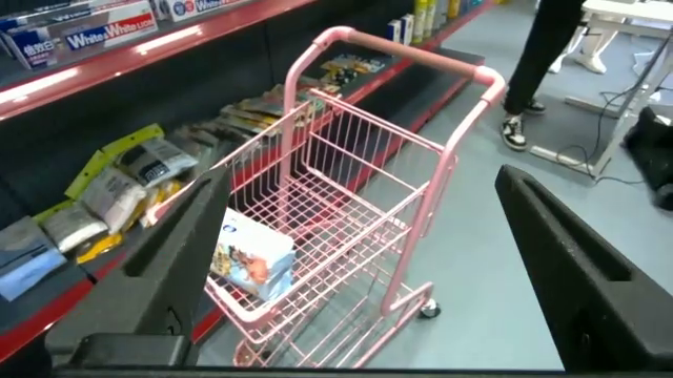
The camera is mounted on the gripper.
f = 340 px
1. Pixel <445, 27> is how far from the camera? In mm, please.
Approximately 1723mm.
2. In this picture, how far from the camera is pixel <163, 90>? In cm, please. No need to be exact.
Around 101cm.
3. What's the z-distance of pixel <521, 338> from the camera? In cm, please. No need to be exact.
It's roughly 113cm from the lens.
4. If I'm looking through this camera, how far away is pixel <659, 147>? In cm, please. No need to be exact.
Somewhere near 162cm.
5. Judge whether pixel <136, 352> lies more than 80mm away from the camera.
No
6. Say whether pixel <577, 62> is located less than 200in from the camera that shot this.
Yes
